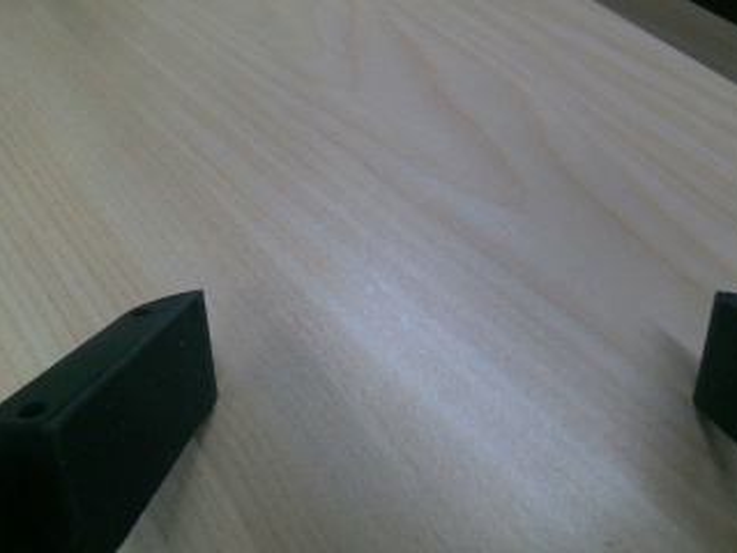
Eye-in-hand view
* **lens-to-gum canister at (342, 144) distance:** Not in the image
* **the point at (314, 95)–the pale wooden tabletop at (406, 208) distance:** 6 centimeters
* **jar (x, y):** Jar not visible
